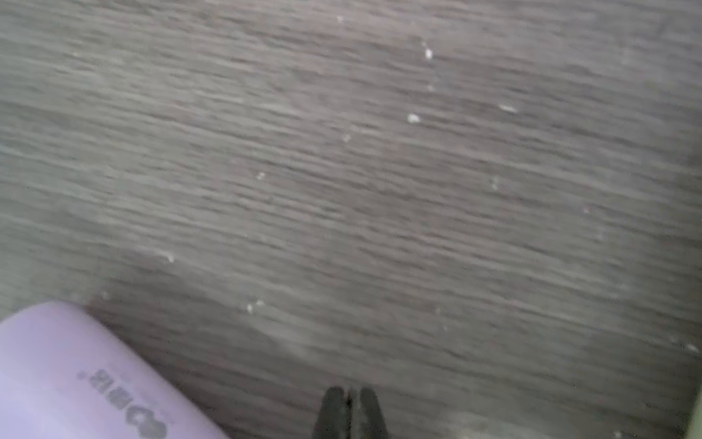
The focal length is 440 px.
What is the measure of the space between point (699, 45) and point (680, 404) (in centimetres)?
7.3

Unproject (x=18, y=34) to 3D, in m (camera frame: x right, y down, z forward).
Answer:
(-0.087, -0.045, 0.111)

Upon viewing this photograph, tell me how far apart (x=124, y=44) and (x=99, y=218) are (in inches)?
1.67

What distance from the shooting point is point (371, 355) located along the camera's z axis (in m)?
0.111

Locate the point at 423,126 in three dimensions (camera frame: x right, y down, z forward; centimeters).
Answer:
(1.7, -2.0, 9.9)

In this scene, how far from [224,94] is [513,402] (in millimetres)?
97

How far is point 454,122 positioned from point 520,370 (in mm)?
56

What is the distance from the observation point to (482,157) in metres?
0.098

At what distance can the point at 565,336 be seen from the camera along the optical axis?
102 millimetres

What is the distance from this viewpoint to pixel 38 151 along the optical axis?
116 millimetres

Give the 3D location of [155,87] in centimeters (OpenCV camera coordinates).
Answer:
(-4.9, -3.1, 10.8)

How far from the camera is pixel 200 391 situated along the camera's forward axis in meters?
0.120

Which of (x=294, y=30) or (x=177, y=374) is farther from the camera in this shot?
(x=177, y=374)

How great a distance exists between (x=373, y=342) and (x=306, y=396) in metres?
0.021

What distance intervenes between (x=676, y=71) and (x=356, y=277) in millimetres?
82

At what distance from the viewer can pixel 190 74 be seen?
4.17 inches

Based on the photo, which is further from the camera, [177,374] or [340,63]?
[177,374]

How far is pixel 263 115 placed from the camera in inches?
4.13

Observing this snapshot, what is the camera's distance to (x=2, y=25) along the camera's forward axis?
112mm

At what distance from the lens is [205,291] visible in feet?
0.377

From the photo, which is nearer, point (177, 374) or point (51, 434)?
point (51, 434)
